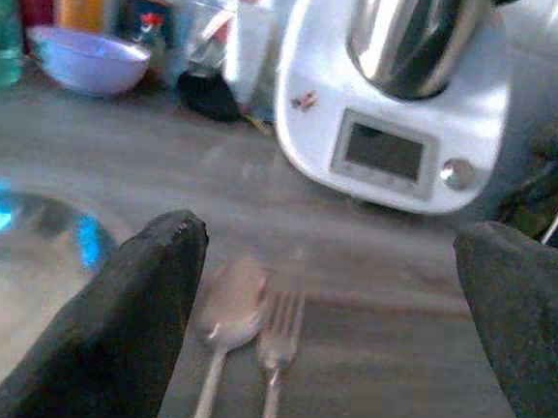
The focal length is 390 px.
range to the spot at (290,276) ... 11.0 inches
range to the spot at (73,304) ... 2.5 inches
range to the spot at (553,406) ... 2.5 inches
